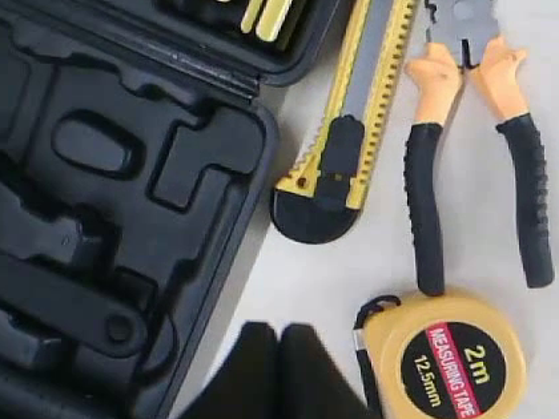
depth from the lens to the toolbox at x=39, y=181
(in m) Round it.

Its depth is about 0.28 meters.

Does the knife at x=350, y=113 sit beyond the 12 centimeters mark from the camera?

yes

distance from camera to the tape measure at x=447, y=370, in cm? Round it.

Somewhere near 26 centimeters.

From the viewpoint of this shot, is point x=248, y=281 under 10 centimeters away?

no

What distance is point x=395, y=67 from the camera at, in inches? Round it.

It's 10 inches away.

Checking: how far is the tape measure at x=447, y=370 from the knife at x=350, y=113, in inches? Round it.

The distance is about 4 inches.

